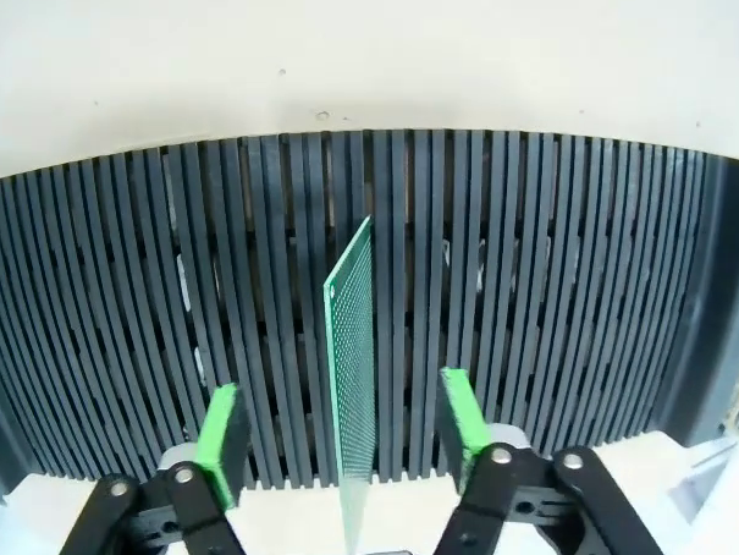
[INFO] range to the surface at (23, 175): 146 millimeters
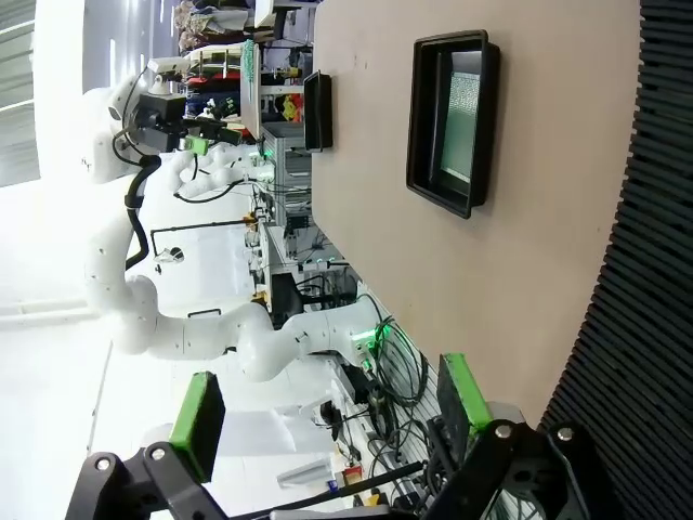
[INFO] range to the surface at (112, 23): 3506 millimeters
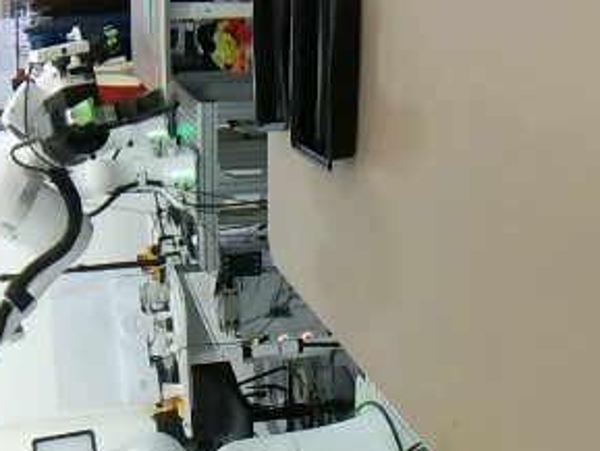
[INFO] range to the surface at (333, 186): 816 millimeters
